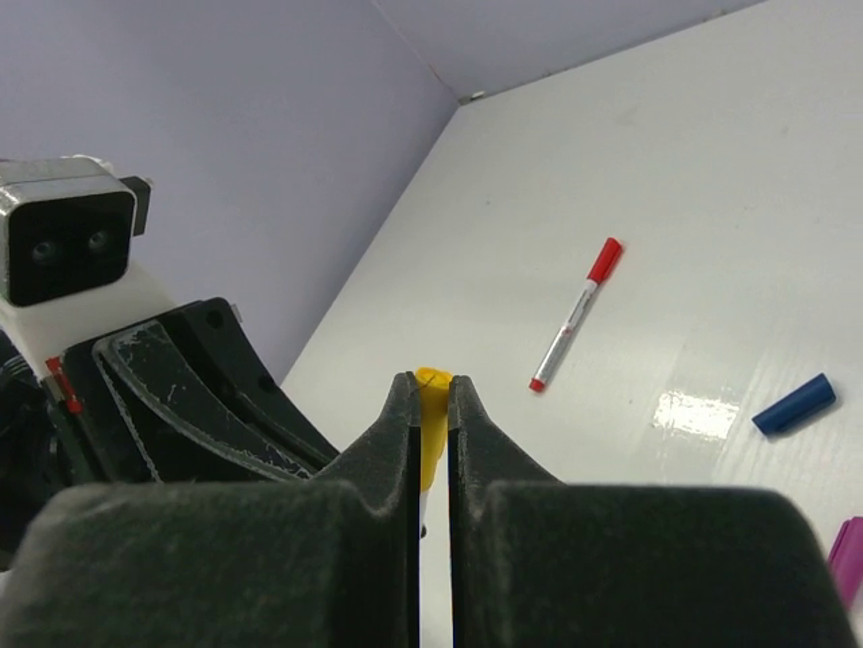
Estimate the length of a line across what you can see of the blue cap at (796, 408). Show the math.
True span ≈ 3.9 cm
Edge pixels: (761, 431), (830, 387)
Span in pixels = √((830 − 761)² + (431 − 387)²) = 82 px
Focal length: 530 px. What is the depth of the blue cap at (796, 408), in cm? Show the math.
Depth = focal length × true span / span in pixels = 530 × 3.9 / 82 = 25.2 cm
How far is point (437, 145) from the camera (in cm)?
83.5
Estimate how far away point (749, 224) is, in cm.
36.2
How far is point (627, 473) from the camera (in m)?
0.323
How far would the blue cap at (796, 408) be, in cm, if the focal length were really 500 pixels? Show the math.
Depth = focal length × true span / span in pixels = 500 × 3.9 / 82 = 23.8 cm
